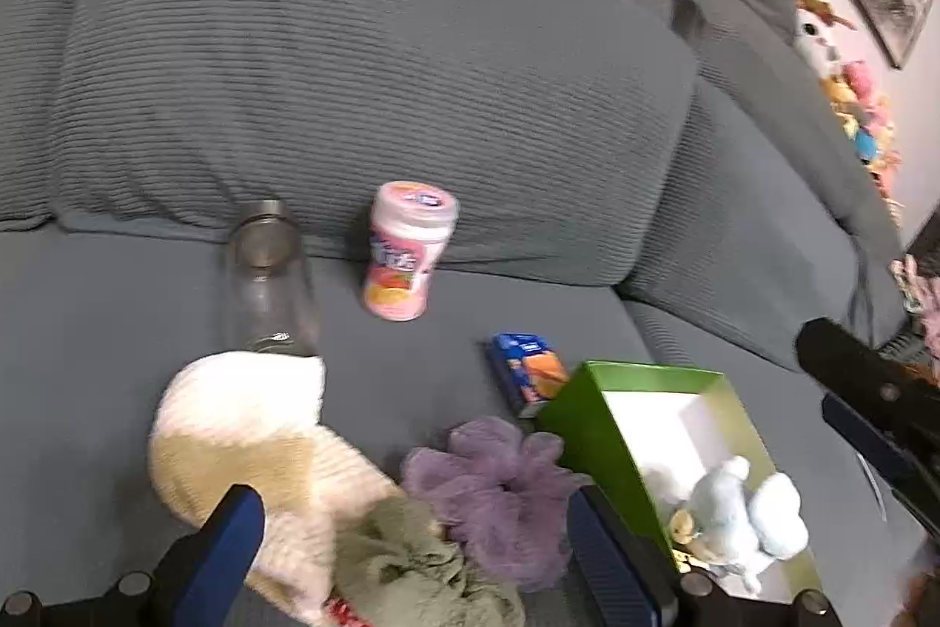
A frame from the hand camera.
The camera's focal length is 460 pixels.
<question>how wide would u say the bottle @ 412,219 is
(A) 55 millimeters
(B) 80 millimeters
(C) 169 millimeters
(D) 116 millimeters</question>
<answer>A</answer>
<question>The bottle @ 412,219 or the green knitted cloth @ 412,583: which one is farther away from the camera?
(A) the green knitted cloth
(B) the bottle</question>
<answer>B</answer>
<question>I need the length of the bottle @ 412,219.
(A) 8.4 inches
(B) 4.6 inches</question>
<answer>B</answer>
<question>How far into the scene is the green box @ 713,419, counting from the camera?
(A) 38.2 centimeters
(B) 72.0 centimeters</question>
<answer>A</answer>
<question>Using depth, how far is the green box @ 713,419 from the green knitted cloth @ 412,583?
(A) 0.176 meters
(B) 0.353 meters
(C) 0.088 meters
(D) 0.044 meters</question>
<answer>B</answer>
